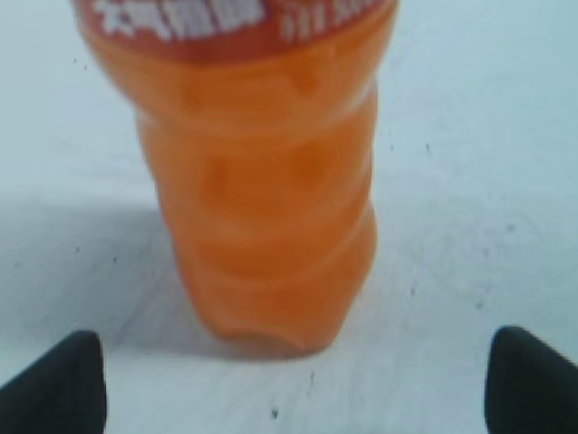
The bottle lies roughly 7 centimeters from the fingertips.
